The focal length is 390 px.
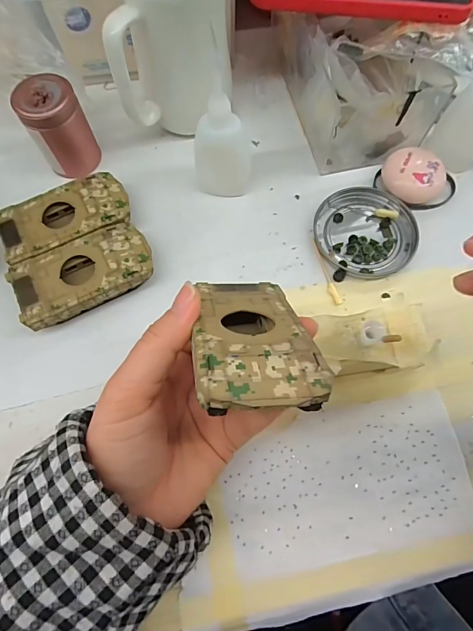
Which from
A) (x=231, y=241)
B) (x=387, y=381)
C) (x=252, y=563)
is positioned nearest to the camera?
(x=252, y=563)

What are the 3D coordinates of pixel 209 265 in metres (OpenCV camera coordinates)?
(-0.021, -0.039, 0.305)

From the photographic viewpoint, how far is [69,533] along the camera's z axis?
0.151 meters

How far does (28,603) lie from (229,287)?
0.156m

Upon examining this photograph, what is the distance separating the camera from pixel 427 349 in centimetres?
24.4

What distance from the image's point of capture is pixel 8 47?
31.8cm

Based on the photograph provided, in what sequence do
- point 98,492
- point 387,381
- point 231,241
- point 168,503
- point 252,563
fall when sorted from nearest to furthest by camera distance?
point 98,492 < point 168,503 < point 252,563 < point 387,381 < point 231,241

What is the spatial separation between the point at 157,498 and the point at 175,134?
0.301 m

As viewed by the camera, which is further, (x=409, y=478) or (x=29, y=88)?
(x=29, y=88)

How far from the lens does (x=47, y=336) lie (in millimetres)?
285

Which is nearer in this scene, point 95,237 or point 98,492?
point 98,492

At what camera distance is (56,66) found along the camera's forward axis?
1.022 feet

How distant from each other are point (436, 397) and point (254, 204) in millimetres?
202

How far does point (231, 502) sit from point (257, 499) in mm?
17

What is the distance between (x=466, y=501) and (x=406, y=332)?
0.110 metres

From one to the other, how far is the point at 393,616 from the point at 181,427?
33.1 cm

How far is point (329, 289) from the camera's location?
29.5 cm

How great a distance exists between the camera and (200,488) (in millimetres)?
195

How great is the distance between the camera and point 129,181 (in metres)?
0.333

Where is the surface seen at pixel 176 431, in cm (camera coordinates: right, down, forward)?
(-3.2, 6.1, 20.5)

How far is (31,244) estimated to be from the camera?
28.5cm

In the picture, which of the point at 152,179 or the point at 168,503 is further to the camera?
the point at 152,179

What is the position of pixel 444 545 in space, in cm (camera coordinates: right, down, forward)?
(12.5, 13.9, 23.5)
